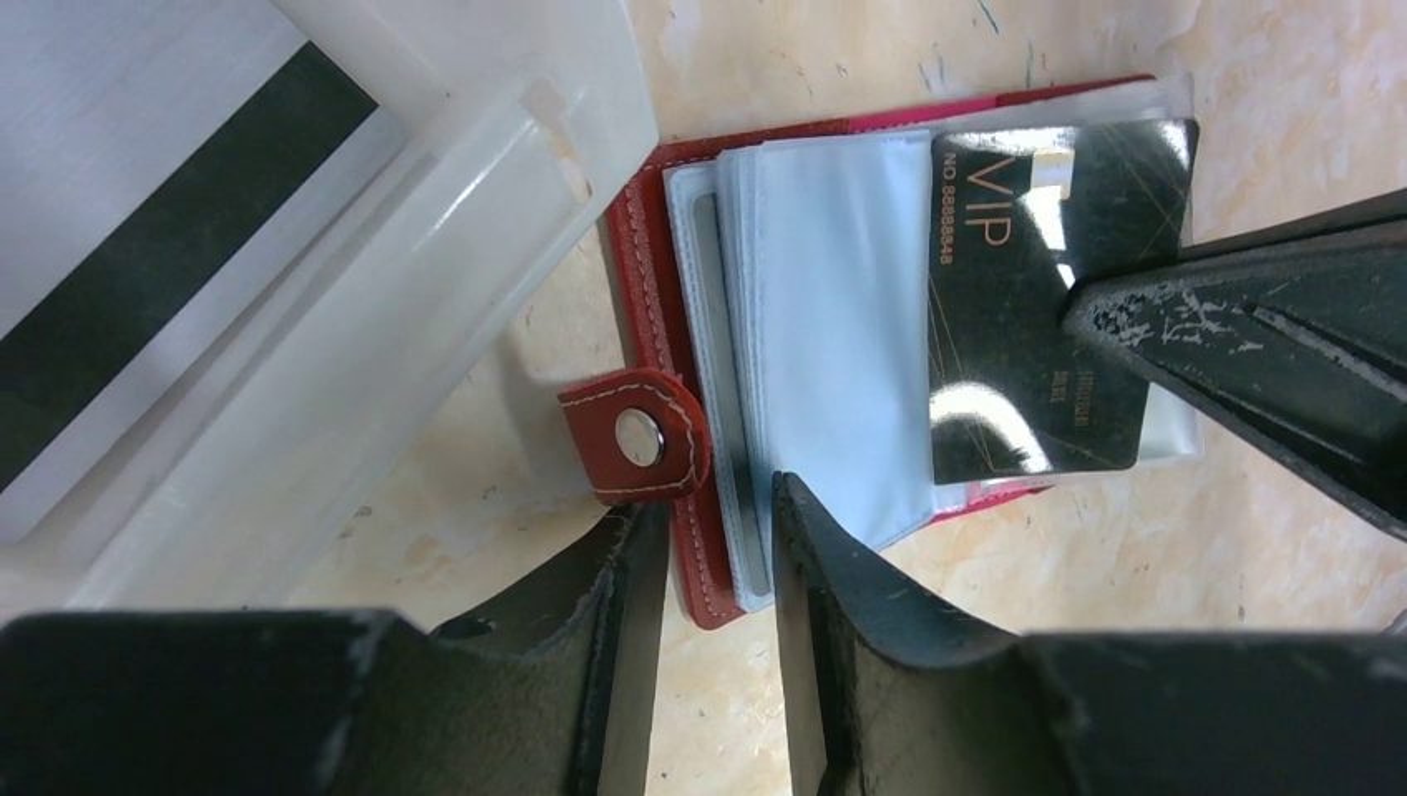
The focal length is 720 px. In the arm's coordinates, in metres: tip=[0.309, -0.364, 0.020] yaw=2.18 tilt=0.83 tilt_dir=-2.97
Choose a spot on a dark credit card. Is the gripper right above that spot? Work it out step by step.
Dark credit card: at (1037, 299)
Where the gripper would land: (712, 489)
Gap right in the picture ~ 0.080 m
Gap up in the picture ~ 0.040 m
Picture right, in the arm's axes = (cos(yaw), sin(yaw)) = (cos(2.18), sin(2.18)) = (-0.572, 0.820)
Picture up, in the arm's axes = (-sin(yaw), cos(yaw)) = (-0.820, -0.572)
Move = gap right * picture right + gap up * picture up = 0.080 * (-0.572, 0.820) + 0.040 * (-0.820, -0.572) = (-0.079, 0.043) m
New position = tip + move = (0.309, -0.364) + (-0.079, 0.043) = (0.230, -0.321) m
Distance to move = sqrt((-0.079)**2 + 0.043**2) = 0.090 m
Lined up (within 0.02 m)? 0.090 >= 0.02, so no
